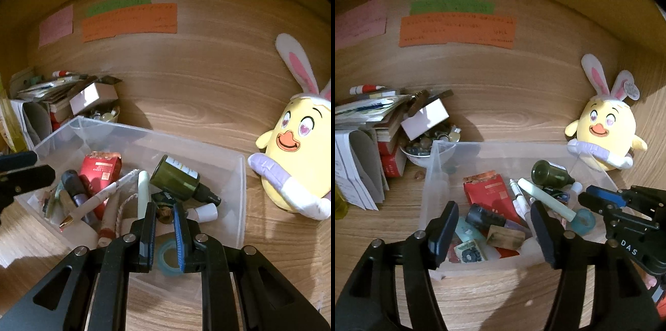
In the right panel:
(1) What depth does the camera see the point at (402,194) at? Roughly is fine.
Solution: Maybe 21 cm.
(2) If I'm looking through this camera, how far away is the small block at (506,236)? Roughly is fine.
Solution: Depth: 16 cm.
(3) distance from the point at (516,175) to the small block at (506,236)? Roughly is fine.
Solution: Just about 13 cm.
(4) Tell me if the point at (469,165) is nearer to the camera than 10 cm.
Solution: No.
(5) The point at (529,92) or the point at (501,194): which one is farther away from the camera?
Solution: That would be the point at (529,92).
(6) What depth would a depth sensor at the camera report for the point at (516,175)? Roughly is fine.
Solution: 27 cm from the camera.
